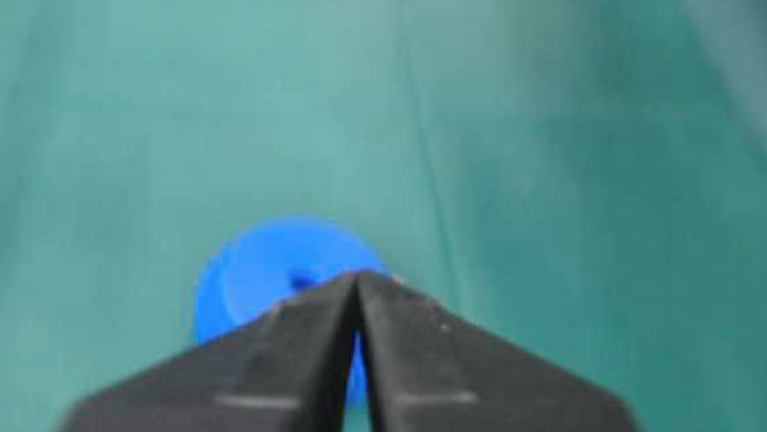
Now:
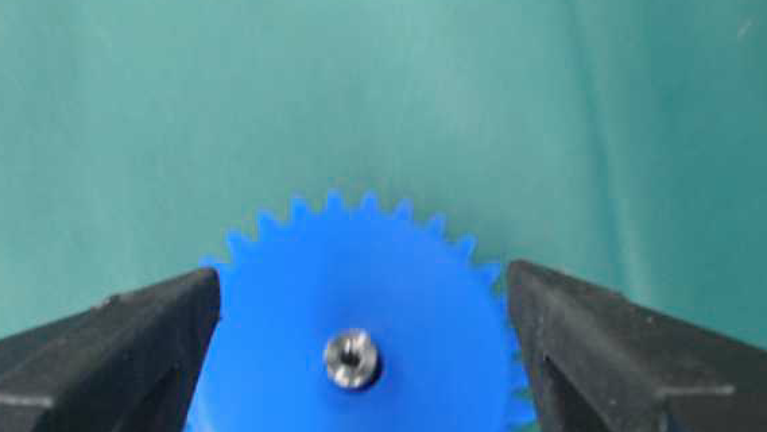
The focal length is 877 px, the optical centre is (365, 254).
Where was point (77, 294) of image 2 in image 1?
[154, 285]
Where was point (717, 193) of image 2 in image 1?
[515, 263]
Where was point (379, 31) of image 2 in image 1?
[332, 174]
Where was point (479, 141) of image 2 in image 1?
[384, 229]
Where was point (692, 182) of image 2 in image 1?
[501, 257]
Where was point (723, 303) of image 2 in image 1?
[516, 315]
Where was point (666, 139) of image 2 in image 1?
[488, 236]
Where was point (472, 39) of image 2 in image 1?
[383, 181]
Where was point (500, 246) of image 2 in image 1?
[394, 279]
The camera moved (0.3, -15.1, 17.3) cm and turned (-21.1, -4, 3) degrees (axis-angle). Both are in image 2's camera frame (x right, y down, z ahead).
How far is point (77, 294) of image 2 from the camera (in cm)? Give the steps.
Same point in image 1: (154, 285)
Lens distortion: small
Corrected for the turn = (154, 285) rotated by (21.1, 4, -3) degrees = (202, -37)
Parallax in y = -37 − 294 = -331 px
Pixels from centre = -37 − 254 = -291 px
Depth = (focal length × move down − pixels from centre × move ahead) ÷ parallax = (877 × (-15.1) − (-291) × 17.3) ÷ (-331) = (-13242.7 − (-5034.3)) ÷ (-331) = -8208.4 ÷ (-331) = 24.8 cm
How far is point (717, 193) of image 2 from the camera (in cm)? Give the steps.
Same point in image 1: (515, 263)
Lens distortion: small
Corrected for the turn = (515, 263) rotated by (21.1, 4, -3) degrees = (584, -87)
Parallax in y = -87 − 193 = -280 px
Pixels from centre = -87 − 254 = -341 px
Depth = (focal length × move down − pixels from centre × move ahead) ÷ parallax = (877 × (-15.1) − (-341) × 17.3) ÷ (-280) = (-13242.7 − (-5899.3)) ÷ (-280) = -7343.4 ÷ (-280) = 26.2 cm
